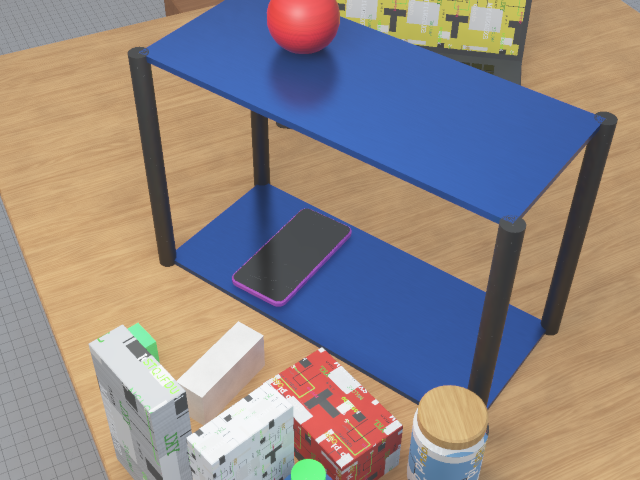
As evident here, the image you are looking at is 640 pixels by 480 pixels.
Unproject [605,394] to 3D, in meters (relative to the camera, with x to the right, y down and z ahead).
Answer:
(0.310, 0.168, 1.009)

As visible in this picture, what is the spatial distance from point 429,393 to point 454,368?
159 millimetres

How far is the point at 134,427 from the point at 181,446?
0.045m

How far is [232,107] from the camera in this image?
4.558ft

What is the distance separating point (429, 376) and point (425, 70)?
33.0 centimetres

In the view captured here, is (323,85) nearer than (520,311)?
Yes

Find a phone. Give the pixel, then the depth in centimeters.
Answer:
(291,257), 113.7 centimeters

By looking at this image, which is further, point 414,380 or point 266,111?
point 414,380

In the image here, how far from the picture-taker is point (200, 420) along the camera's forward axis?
0.972m

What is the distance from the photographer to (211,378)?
95.7 cm

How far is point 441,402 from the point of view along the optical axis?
0.864m

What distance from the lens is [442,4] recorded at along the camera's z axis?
1446 millimetres

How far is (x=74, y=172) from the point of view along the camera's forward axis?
127.5 cm

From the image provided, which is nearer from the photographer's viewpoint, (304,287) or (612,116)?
(612,116)

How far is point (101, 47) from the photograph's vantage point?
1.507m

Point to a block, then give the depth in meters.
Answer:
[223, 372], 0.962 meters

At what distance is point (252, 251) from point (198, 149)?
0.758 feet

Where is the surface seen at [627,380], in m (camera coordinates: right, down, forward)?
(0.338, 0.154, 1.024)

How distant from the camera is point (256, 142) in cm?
119.9
